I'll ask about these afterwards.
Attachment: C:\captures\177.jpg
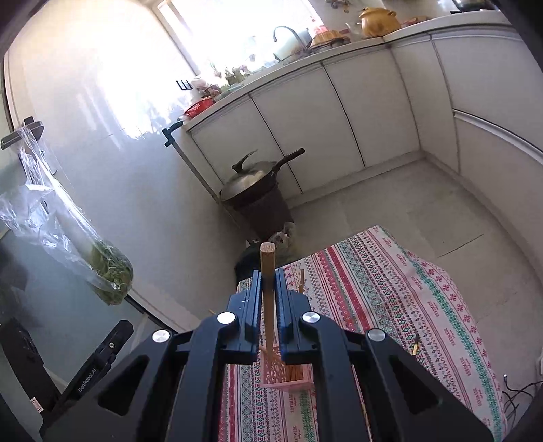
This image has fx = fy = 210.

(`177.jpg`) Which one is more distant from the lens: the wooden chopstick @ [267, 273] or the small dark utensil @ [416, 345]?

the small dark utensil

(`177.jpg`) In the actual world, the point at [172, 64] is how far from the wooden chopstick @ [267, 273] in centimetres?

~167.6 cm

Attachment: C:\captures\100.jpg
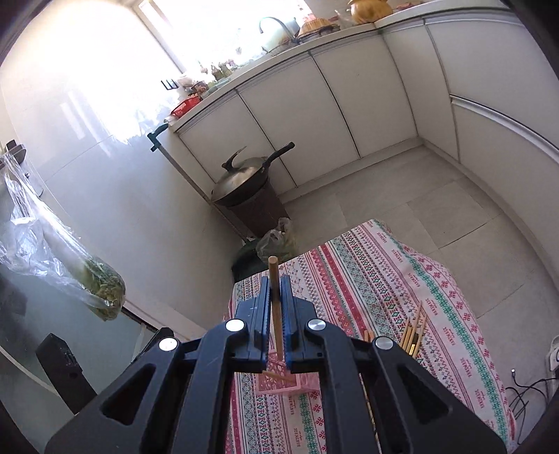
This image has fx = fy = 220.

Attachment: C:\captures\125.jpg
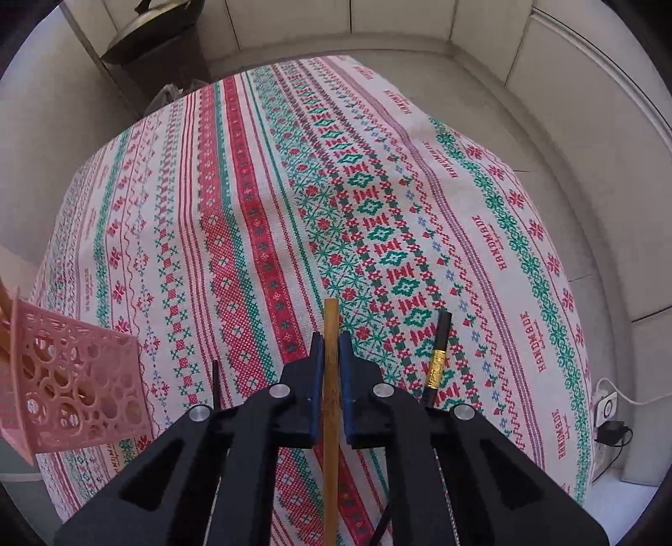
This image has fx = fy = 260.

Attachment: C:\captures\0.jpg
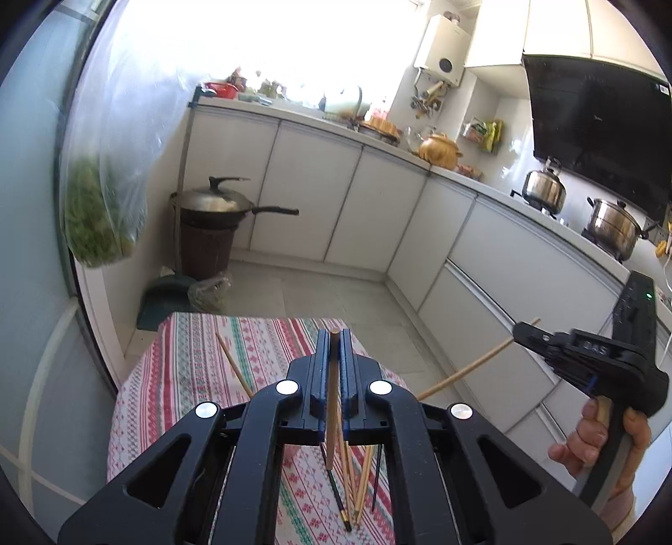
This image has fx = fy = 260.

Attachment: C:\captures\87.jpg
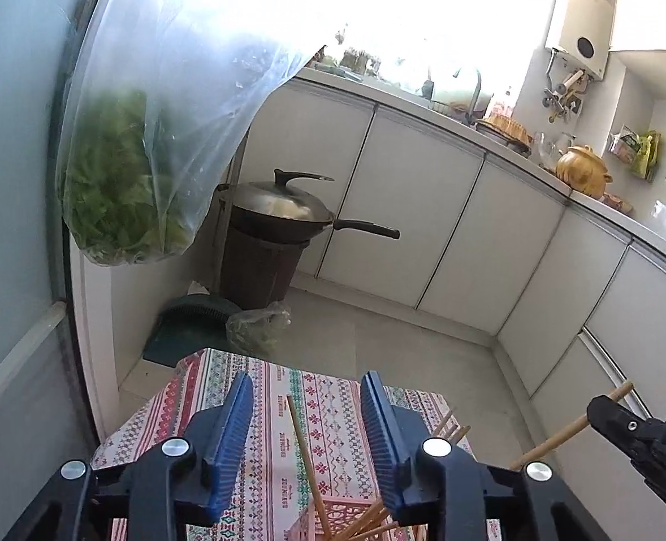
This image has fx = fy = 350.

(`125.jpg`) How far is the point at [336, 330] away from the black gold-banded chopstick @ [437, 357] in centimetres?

~5.3 cm

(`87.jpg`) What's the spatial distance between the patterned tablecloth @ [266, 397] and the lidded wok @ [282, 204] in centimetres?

~53.5 cm

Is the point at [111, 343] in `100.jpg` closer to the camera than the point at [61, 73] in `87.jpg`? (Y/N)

N

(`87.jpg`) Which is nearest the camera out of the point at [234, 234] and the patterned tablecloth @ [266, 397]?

the patterned tablecloth @ [266, 397]

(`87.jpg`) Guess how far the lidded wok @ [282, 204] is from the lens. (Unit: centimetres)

~88.3 cm

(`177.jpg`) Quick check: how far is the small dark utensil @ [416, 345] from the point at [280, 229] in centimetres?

~86.8 cm

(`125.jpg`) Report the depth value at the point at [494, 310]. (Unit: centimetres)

~12.8 cm

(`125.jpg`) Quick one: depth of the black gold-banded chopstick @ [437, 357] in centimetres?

~11.9 cm

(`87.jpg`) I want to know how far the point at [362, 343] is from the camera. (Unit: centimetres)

~115.9 cm

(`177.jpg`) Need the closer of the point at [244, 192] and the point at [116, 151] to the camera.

the point at [116, 151]

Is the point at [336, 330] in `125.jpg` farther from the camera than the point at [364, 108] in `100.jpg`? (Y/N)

N

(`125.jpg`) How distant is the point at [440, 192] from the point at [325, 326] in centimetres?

~11.2 cm

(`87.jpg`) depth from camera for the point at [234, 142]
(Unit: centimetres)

~13.0 cm

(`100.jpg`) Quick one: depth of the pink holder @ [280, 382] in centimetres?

~29.0 cm

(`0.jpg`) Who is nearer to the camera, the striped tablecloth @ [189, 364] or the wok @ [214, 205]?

the striped tablecloth

